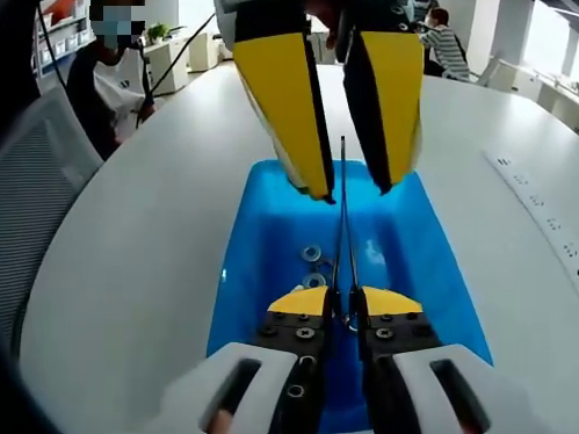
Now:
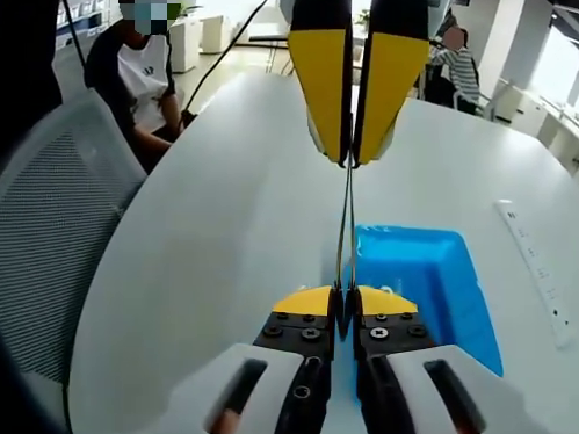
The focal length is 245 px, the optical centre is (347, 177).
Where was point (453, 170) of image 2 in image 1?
[425, 122]
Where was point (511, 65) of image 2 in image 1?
[499, 42]
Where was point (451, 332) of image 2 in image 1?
hidden
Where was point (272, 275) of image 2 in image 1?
[183, 233]
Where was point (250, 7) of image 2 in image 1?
hidden
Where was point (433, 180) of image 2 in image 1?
hidden
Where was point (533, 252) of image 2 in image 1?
[536, 200]
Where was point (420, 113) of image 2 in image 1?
hidden
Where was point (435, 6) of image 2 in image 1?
moved
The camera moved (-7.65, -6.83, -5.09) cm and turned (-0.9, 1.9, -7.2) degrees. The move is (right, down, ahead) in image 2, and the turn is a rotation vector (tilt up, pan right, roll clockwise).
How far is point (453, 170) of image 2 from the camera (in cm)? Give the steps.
In image 1: (425, 122)
Lens distortion: too large to triangulate
Estimated depth ≈ 44.4 cm
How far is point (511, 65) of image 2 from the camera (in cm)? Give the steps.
In image 1: (499, 42)
Lens distortion: too large to triangulate
Estimated depth ≈ 305.0 cm
